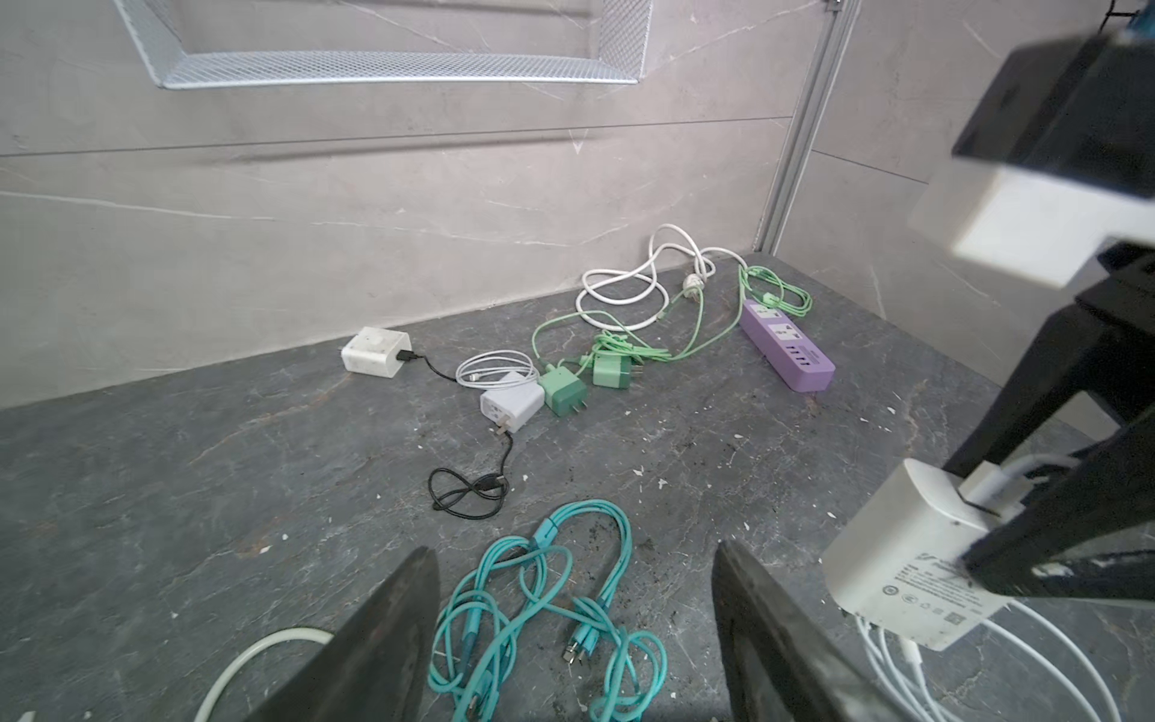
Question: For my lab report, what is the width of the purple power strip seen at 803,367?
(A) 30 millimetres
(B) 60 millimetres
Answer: (B)

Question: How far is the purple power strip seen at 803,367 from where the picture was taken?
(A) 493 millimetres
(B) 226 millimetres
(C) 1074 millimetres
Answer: (A)

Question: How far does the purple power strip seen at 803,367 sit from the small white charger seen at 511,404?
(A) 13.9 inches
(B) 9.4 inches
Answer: (A)

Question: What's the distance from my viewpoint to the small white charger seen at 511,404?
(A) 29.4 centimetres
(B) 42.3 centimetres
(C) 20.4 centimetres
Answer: (B)

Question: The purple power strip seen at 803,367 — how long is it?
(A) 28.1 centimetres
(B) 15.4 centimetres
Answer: (B)

